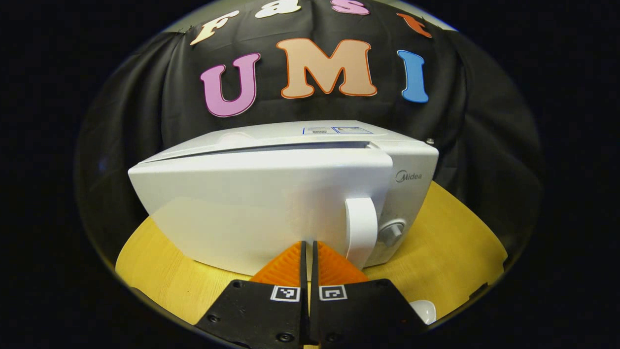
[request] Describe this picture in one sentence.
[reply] A fisheye view shows a gripper with orange fingers in front of a white microwave on a yellow wooden table, with colourful letters on a black cloth behind it.
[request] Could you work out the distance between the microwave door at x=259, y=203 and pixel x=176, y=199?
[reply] About 10.2 cm.
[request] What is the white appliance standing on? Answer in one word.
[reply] Table
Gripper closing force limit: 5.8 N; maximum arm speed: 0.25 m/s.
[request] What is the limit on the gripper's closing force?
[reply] The gripper's closing force limit is 5.8 N.
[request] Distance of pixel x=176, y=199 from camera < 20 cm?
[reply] Yes.
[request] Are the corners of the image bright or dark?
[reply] The corners are dark, outside the round view of the lens.
